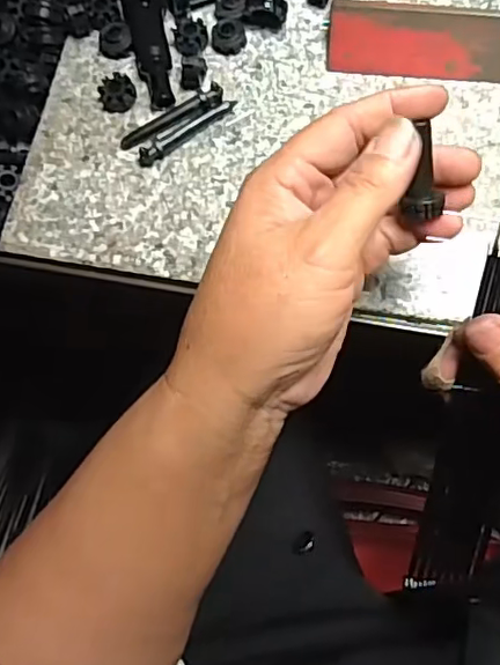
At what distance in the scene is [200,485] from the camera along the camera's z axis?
0.241 meters

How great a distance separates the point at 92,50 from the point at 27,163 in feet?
0.260

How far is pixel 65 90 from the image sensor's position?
37.4cm

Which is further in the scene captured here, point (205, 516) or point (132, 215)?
point (132, 215)

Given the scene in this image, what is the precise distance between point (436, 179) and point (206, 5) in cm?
20.4

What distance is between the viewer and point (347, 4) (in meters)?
0.340

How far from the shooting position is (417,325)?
1.066 feet

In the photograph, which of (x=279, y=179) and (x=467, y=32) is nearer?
(x=279, y=179)

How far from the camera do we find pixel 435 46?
344mm

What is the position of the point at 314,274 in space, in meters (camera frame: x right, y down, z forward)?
(0.021, -0.019, 0.207)

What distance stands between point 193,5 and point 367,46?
0.340ft

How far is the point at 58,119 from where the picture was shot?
37.0cm

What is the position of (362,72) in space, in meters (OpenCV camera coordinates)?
(0.065, -0.149, 0.356)

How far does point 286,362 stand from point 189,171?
0.176 metres

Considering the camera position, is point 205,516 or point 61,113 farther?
point 61,113

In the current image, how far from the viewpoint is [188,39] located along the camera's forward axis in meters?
0.362

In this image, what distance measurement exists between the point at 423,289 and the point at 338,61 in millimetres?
141

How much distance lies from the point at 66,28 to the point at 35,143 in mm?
70

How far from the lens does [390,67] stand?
0.352 m

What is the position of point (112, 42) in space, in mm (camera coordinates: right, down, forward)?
(-76, -166, 369)

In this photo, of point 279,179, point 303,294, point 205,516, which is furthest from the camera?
point 205,516

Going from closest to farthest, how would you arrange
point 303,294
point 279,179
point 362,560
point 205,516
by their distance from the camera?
point 303,294 < point 279,179 < point 205,516 < point 362,560

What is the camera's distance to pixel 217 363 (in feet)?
0.714
